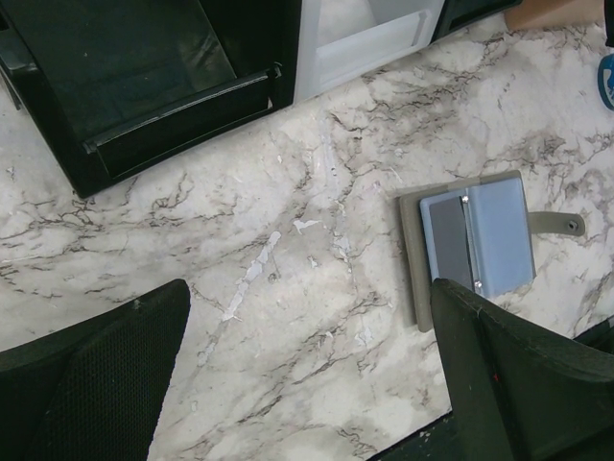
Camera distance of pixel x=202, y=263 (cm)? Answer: 24.2
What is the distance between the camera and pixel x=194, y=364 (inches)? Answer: 9.4
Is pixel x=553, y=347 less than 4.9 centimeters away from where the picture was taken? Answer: No
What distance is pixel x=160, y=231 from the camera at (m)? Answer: 0.232
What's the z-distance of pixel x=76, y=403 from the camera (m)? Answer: 0.083
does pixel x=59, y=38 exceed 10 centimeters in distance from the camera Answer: Yes
